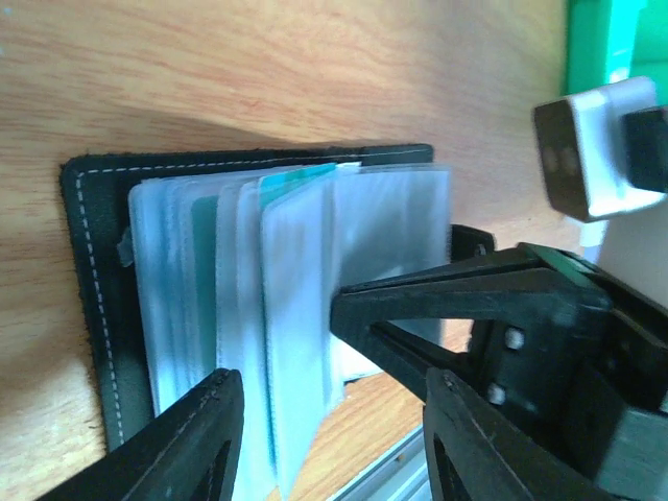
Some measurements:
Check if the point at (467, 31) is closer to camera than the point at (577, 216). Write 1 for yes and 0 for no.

0

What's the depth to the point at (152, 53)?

0.096 metres.

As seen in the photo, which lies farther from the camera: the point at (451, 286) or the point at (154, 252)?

The point at (451, 286).

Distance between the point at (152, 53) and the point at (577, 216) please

0.137 metres.

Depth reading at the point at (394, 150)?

0.176 metres.

